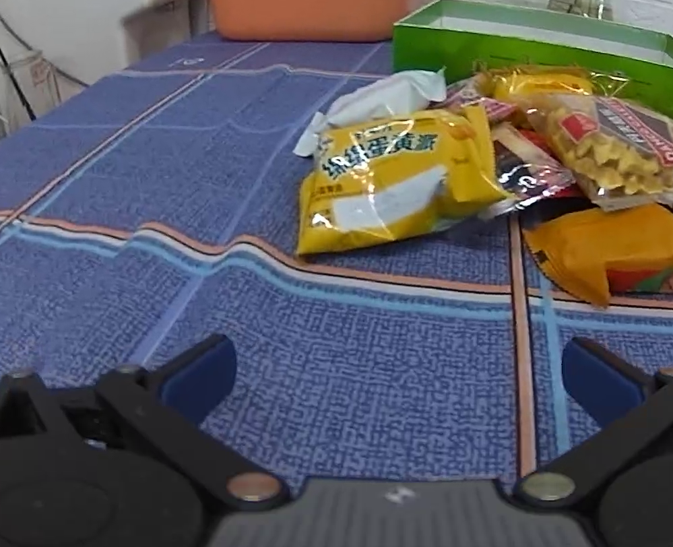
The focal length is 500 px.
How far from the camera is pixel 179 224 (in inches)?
10.20

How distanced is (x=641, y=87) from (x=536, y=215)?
170mm

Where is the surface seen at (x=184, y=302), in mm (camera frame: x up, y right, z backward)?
(-14, -66, -211)

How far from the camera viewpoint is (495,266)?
22.4 centimetres

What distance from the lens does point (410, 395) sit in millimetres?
170

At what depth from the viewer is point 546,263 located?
217 millimetres

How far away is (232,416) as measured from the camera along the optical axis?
16.6 cm

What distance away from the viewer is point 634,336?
0.181 m

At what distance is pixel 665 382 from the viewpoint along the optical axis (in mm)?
83

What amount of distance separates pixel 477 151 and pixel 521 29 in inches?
14.35

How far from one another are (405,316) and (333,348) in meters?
0.033

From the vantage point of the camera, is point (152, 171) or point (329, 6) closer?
point (152, 171)

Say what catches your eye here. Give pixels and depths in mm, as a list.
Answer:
- big yellow bag (389,188): 229 mm
- blue tablecloth (186,188): 291 mm
- open green box (550,50): 322 mm
- orange packet (618,259): 188 mm
- white packet (389,98): 289 mm

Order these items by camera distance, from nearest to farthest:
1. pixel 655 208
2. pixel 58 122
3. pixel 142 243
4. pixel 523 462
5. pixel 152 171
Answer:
pixel 523 462 < pixel 655 208 < pixel 142 243 < pixel 152 171 < pixel 58 122

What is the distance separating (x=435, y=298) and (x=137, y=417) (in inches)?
5.93

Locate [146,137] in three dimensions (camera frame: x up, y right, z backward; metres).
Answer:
(0.100, -0.149, -0.358)

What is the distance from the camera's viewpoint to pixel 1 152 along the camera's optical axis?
36.2 cm

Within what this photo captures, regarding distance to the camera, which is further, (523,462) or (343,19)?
(343,19)
